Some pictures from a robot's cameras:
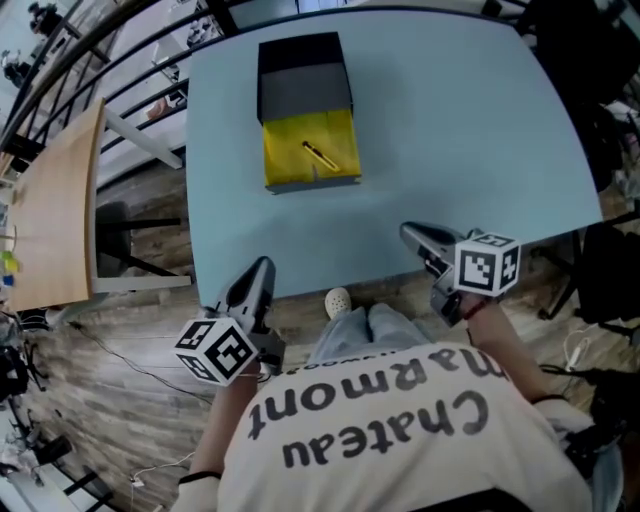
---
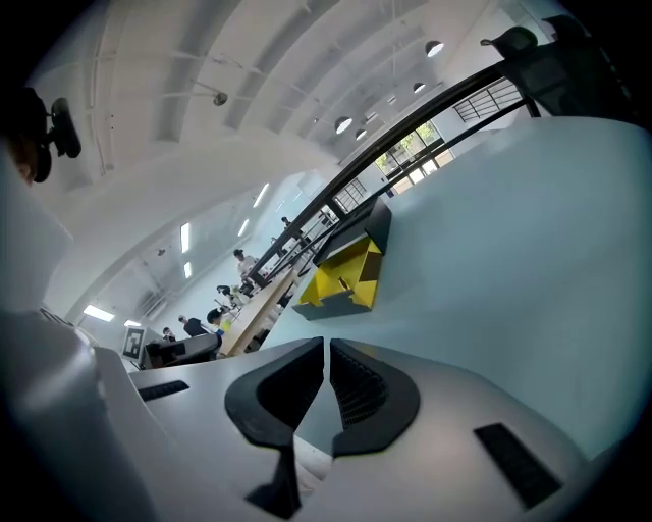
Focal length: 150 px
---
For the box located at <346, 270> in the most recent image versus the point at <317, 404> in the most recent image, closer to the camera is the point at <317, 404> in the most recent image.
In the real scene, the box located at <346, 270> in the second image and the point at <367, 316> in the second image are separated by 18.6 cm, point to point.
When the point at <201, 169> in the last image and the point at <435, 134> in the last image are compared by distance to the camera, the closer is the point at <201, 169> in the last image.
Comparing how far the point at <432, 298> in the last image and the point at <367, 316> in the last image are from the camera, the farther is the point at <367, 316> in the last image.
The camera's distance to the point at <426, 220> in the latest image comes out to 31.5 cm.
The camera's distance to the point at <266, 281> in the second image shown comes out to 193.7 cm.
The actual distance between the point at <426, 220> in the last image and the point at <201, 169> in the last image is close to 299.9 cm.
